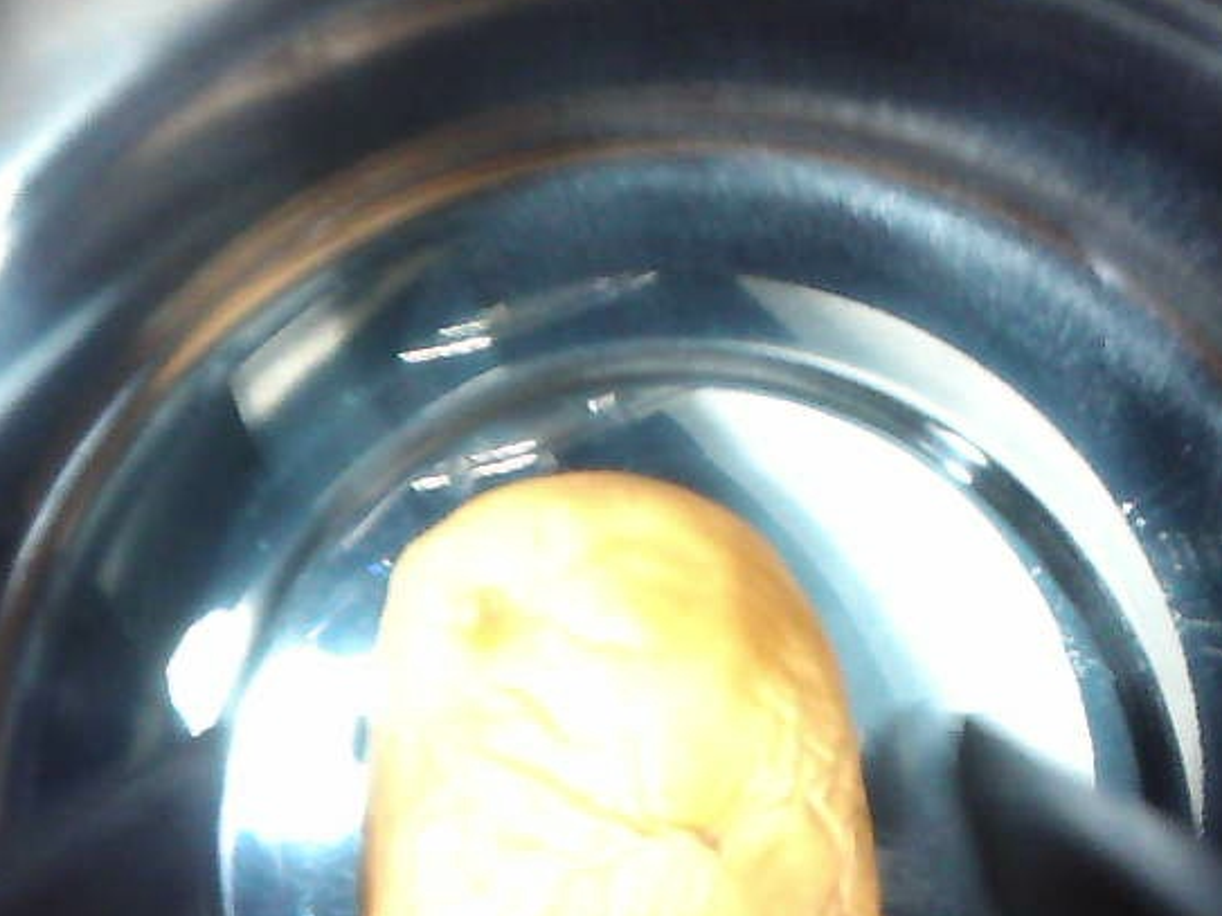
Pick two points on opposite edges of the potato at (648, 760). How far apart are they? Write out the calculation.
True size ~ 4.5 cm
Endpoints: (372, 760), (858, 760)
Size in the image = 858 - 372 = 486 px
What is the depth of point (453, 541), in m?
0.101
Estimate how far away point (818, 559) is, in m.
0.160
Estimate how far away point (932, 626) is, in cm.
15.7
